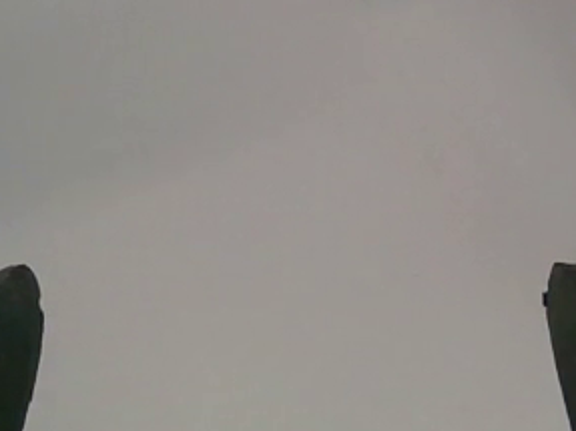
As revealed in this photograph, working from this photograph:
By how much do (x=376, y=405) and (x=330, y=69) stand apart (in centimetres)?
15.7

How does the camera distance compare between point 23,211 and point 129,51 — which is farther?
point 129,51

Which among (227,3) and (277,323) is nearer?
(277,323)

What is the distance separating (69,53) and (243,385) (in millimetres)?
155

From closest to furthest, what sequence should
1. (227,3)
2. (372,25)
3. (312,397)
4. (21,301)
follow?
(21,301), (312,397), (227,3), (372,25)

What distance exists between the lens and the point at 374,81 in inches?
16.46

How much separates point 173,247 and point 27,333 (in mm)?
211

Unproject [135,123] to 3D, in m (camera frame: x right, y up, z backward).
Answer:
(-0.064, 0.039, -0.363)

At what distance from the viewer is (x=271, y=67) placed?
1.303 ft

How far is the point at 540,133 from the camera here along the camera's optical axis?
1.483 feet

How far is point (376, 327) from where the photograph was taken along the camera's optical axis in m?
0.38

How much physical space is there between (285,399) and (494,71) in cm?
20.9

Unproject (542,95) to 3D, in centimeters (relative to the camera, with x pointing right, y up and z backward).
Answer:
(13.7, 6.5, -46.1)

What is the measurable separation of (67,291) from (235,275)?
6.9 centimetres

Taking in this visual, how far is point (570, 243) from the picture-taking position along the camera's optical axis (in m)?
0.44

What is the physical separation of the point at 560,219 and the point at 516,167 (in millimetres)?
36

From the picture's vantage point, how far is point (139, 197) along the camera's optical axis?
0.35m

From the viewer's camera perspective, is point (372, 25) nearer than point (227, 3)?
No

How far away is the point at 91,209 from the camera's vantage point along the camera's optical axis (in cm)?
34.6

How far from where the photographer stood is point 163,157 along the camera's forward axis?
0.36 meters

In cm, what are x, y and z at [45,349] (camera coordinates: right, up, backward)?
(-9.0, -5.0, -32.4)

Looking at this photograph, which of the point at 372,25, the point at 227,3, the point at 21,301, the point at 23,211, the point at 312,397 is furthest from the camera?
the point at 372,25

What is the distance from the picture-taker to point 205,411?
0.34 metres
